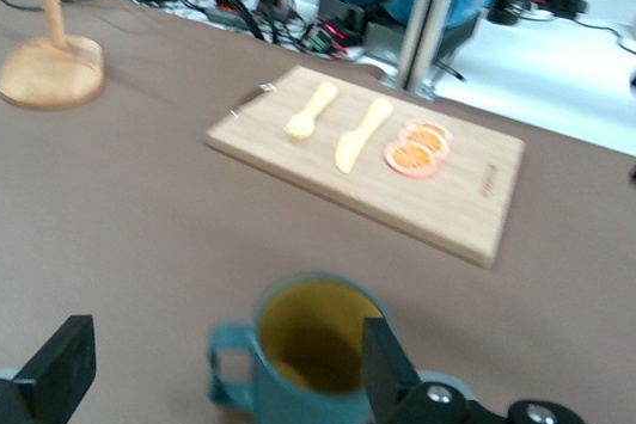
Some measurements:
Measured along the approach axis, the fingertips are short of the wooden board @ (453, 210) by 31.0 centimetres.
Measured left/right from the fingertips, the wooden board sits 21.1 centimetres to the right.
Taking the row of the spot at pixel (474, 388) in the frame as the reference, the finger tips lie above it.
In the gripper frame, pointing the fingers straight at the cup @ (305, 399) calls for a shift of 3.4 centimetres to the right and 5.9 centimetres down.
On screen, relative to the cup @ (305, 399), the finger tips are higher.
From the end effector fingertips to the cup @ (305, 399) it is 9.2 centimetres.
